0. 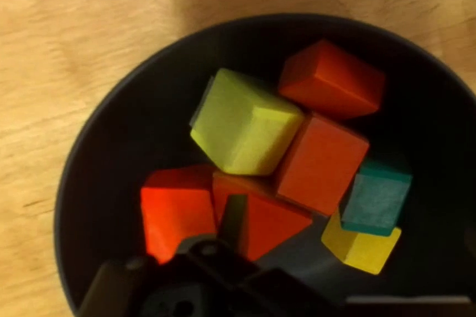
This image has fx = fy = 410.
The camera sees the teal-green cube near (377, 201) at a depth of 17.5 centimeters.
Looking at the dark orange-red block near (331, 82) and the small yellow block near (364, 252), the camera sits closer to the dark orange-red block.
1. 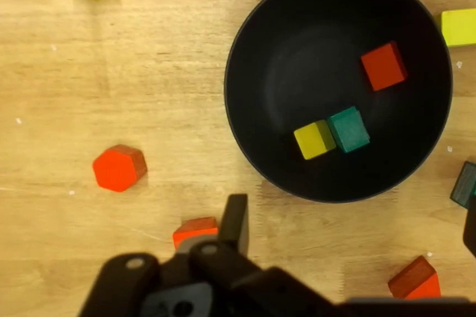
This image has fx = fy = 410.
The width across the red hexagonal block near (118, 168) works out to 4.3 centimeters.
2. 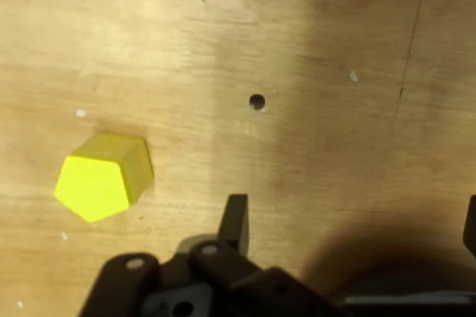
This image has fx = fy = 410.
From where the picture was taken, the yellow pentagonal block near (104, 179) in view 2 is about 20.7 centimeters away.
